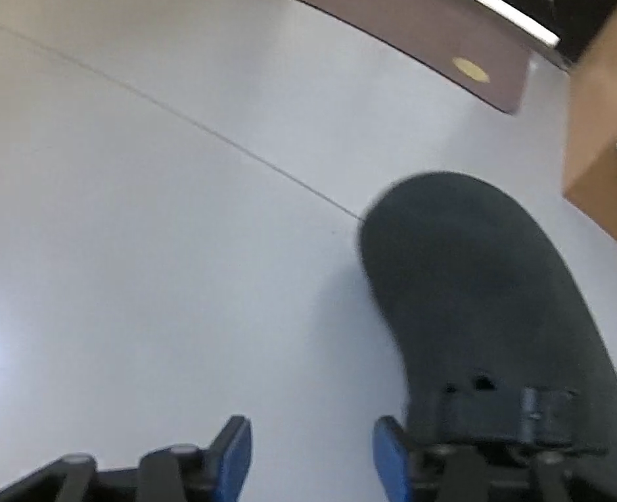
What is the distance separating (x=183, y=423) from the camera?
212 mm

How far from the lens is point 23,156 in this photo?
281 mm

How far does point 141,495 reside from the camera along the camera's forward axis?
0.246 ft

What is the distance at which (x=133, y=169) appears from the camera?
0.300m

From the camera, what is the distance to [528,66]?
66.1 centimetres

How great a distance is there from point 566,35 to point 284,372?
810 millimetres

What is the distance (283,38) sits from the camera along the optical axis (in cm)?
46.3

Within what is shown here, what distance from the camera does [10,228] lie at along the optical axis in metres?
0.246

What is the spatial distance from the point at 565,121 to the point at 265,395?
573 millimetres

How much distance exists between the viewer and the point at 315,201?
0.329m

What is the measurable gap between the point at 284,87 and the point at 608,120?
0.331 metres

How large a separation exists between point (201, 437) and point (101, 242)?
12.4 centimetres

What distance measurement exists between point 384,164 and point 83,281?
241 millimetres

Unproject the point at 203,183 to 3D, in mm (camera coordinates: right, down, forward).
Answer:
(-68, -45, 310)

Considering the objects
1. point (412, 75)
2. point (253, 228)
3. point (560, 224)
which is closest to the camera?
point (253, 228)

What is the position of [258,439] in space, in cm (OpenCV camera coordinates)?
(-2.4, 8.9, 21.8)

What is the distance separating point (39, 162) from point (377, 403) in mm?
258

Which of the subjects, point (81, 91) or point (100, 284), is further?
point (81, 91)

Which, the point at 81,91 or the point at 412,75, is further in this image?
the point at 412,75

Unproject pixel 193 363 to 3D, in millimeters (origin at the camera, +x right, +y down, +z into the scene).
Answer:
(-57, 55, 233)

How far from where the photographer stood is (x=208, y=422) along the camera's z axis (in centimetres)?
21.6

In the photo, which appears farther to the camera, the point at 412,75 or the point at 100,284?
the point at 412,75

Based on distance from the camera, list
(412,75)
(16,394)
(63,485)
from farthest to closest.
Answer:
(412,75)
(16,394)
(63,485)
